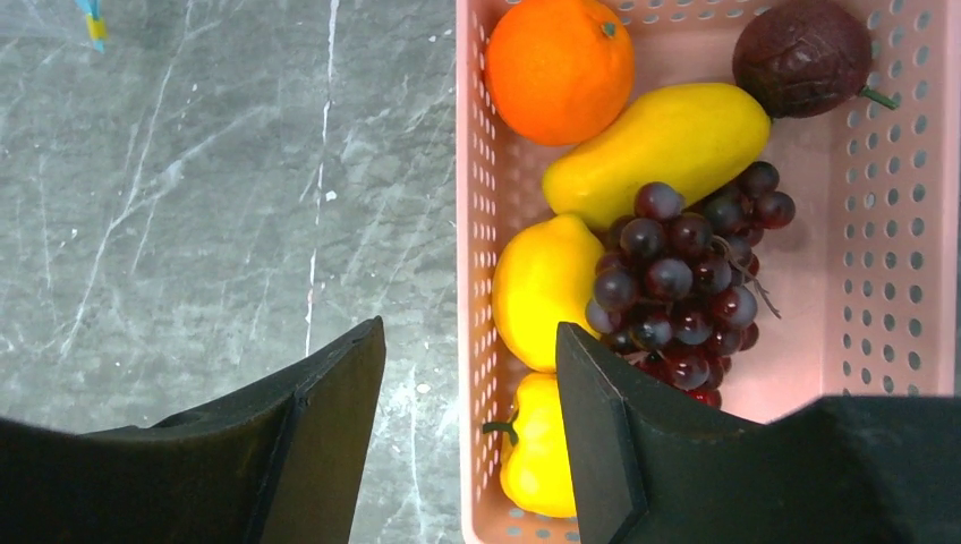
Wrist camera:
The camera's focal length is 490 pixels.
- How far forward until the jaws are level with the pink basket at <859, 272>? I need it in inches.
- Approx. 3.2 in.
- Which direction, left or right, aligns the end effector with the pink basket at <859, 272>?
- Easy: right.
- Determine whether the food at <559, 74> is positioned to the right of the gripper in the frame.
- yes
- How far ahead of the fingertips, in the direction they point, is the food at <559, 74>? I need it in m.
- Still 0.131 m.
